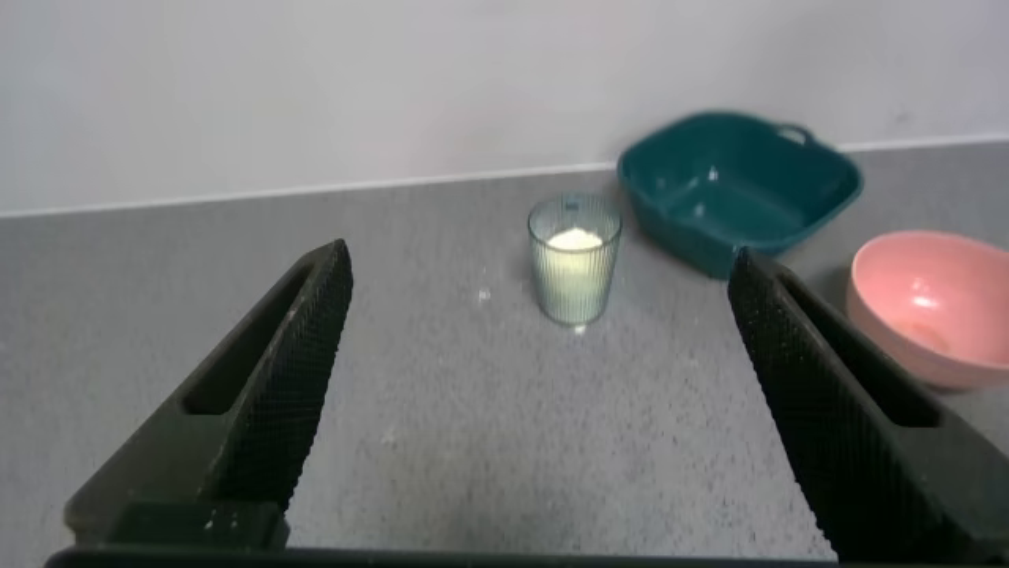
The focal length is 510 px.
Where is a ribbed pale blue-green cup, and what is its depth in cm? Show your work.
Position in the image: (573, 273)
Edges: (575, 194), (575, 325)
Size in pixels = 325 − 194 = 131 px
Actual size ≈ 12.8 cm
Depth = focal length × actual size / size in pixels = 510 × 12.8 / 131 = 49.8 cm
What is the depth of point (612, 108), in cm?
64.2
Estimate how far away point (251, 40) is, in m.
0.59
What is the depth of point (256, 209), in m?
0.71
